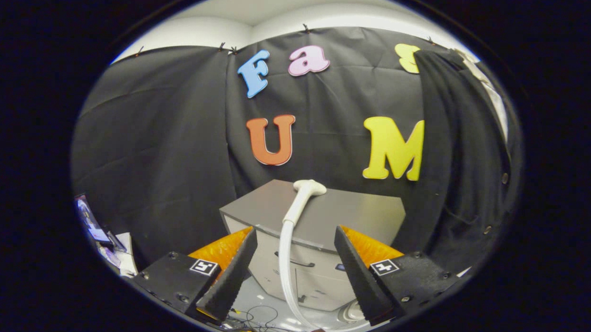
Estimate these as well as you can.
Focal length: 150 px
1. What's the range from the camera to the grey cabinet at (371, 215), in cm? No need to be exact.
The grey cabinet at (371, 215) sits about 34 cm away.
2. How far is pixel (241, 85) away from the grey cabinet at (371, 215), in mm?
About 1007 mm.
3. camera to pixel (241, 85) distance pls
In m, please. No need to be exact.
0.79 m from the camera.
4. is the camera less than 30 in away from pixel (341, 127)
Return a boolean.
True
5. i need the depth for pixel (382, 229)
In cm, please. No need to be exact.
Estimated at 27 cm.
